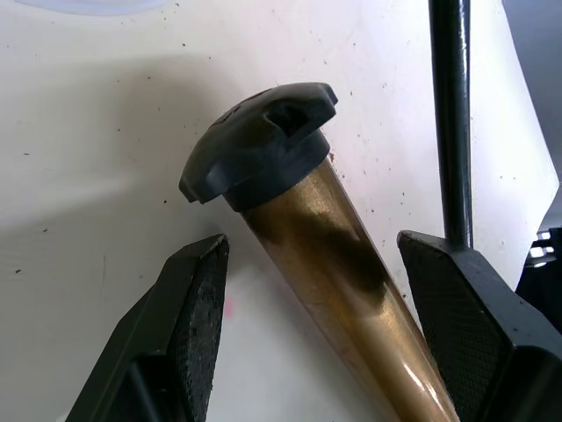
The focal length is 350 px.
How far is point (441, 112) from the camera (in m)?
0.08
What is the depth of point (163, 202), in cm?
9.7
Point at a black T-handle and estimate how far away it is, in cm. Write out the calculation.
Pixel: (261, 141)
Opposite edges: (233, 108), (291, 186)
Size in pixels = sqrt((291 - 233)**2 + (186 - 108)**2) = 97 px
Real size ~ 2.3 cm
Depth = focal length * real size / size in pixels = 350 * 2.3 / 97 = 8.3 cm
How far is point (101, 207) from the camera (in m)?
0.09
